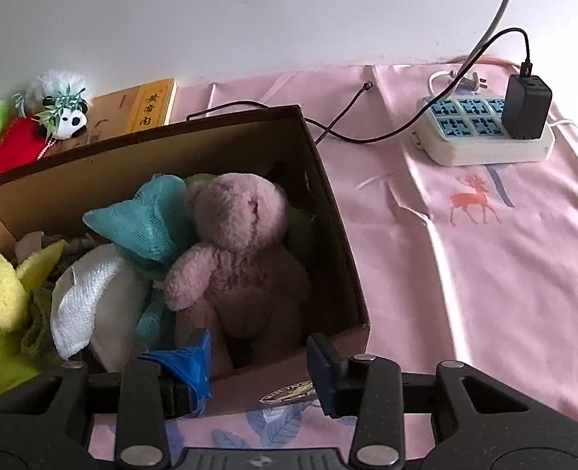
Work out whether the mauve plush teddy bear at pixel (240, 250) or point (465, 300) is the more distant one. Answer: Point (465, 300) sits farther back.
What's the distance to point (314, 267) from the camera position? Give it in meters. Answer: Maybe 0.312 m.
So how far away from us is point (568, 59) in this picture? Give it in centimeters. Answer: I'd say 54.9 cm.
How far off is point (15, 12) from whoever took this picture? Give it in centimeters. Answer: Maybe 41.1 cm.
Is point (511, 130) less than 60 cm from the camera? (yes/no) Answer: Yes
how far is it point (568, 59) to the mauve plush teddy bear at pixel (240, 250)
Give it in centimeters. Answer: Approximately 70.1 cm.
